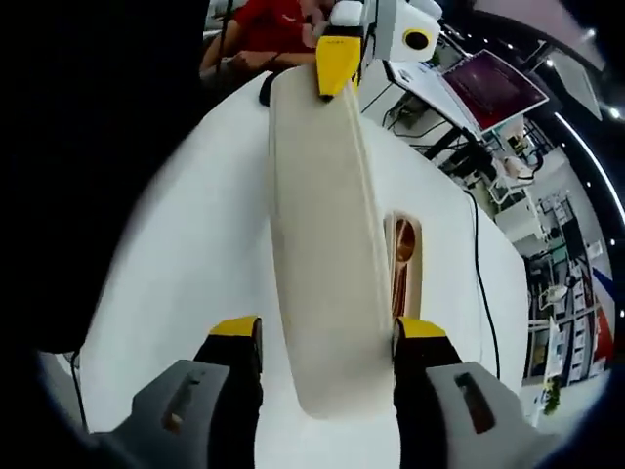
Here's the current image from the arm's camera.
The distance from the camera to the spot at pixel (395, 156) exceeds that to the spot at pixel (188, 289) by 0.207 m.
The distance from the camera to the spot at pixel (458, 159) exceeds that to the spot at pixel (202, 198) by 1.593 m.
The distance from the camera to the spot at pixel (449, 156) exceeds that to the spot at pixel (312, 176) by 1.670 m.
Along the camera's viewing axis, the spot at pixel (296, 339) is 0.086 m out.
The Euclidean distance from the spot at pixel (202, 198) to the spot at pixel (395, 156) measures 0.328 m.
